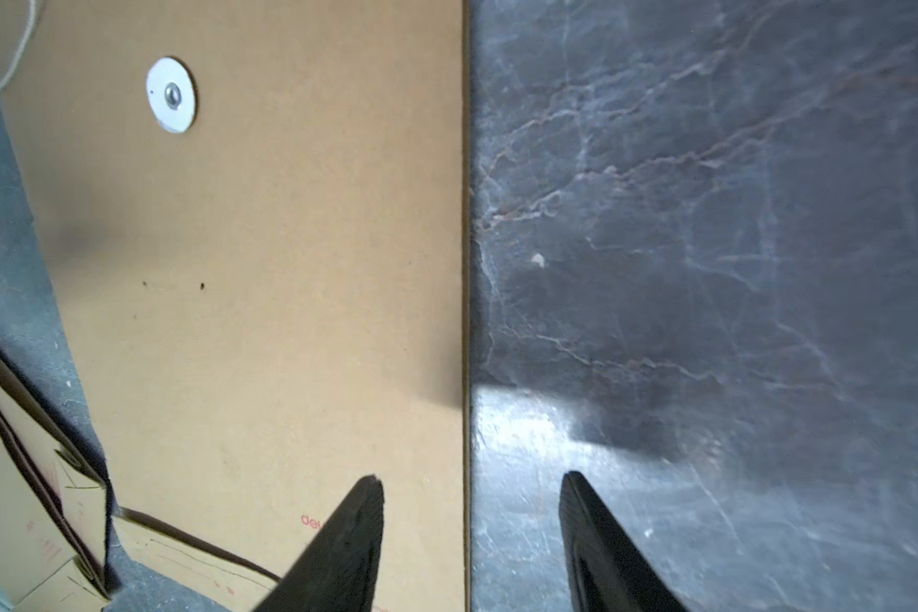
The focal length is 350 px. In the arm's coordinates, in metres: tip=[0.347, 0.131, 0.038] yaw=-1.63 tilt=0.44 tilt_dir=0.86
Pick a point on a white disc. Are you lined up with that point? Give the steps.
White disc: pixel (168, 84)
Spot straight below the gripper: (500, 448)
Offset right in the picture ~ -0.135 m
Offset up in the picture ~ 0.119 m
Picture right, in the arm's axes = (cos(yaw), sin(yaw)) = (cos(-1.63), sin(-1.63)) = (-0.059, -0.998)
Picture up, in the arm's axes = (-sin(yaw), cos(yaw)) = (0.998, -0.059)
Move = offset right * picture right + offset up * picture up = -0.135 * (-0.059, -0.998) + 0.119 * (0.998, -0.059) = (0.127, 0.128) m
New position = tip + move = (0.347, 0.131) + (0.127, 0.128) = (0.474, 0.259) m
Distance to move = sqrt(0.127**2 + 0.128**2) = 0.180 m
Lined up (within 0.02 m)? 0.180 >= 0.02, so no
